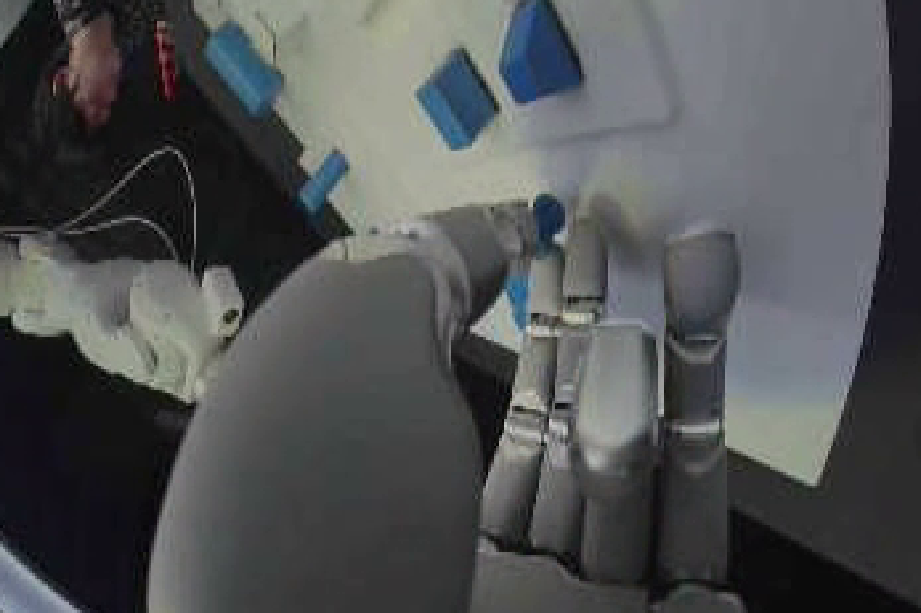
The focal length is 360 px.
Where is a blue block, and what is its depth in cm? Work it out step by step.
Pixel: (537, 59)
Edge pixels: (514, 14), (552, 93)
Apparent span = sqrt((552 - 514)^2 + (93 - 14)^2) = 88 px
True span: about 1.9 cm
Depth = focal length * true span / apparent span = 360 * 1.9 / 88 = 7.8 cm
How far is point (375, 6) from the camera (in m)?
0.114
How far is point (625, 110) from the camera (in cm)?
8.2
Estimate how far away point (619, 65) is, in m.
0.074
